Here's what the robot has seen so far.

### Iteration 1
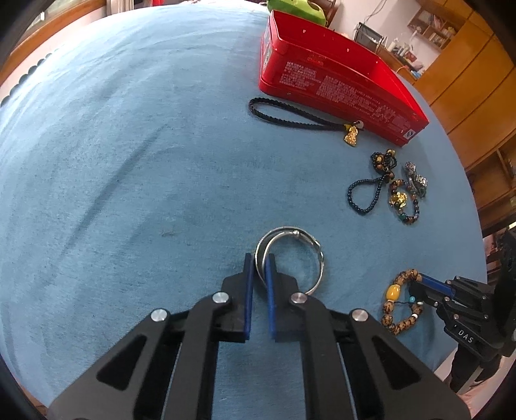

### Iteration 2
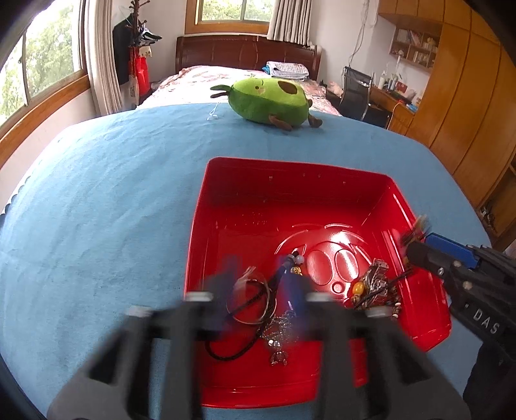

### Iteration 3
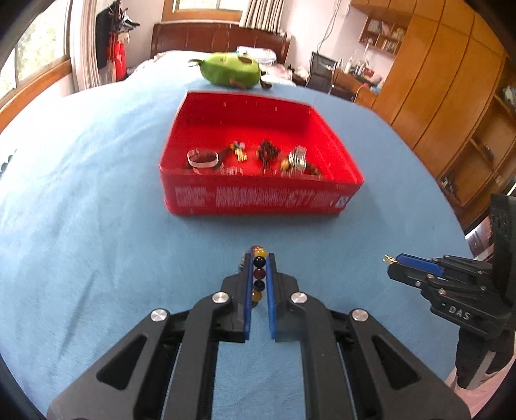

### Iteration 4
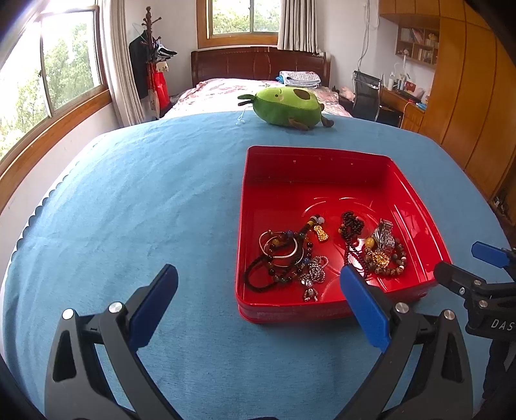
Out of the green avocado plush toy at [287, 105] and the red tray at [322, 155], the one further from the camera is the green avocado plush toy.
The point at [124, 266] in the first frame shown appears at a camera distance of 10.3 cm.
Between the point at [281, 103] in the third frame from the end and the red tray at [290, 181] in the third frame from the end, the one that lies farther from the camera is the point at [281, 103] in the third frame from the end.
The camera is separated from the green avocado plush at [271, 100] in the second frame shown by 36.1 cm.
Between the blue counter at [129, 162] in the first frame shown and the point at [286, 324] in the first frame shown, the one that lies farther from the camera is the blue counter at [129, 162] in the first frame shown.
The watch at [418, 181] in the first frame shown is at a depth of 20.8 cm.
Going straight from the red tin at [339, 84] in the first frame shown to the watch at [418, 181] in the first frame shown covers 17.0 cm.
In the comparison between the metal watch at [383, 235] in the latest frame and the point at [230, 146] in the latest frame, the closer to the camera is the metal watch at [383, 235] in the latest frame.
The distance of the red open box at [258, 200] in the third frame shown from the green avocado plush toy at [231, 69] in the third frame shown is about 45.1 cm.
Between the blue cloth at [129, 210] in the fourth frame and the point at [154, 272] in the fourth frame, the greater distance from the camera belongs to the blue cloth at [129, 210] in the fourth frame.
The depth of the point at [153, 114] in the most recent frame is 184.8 cm.
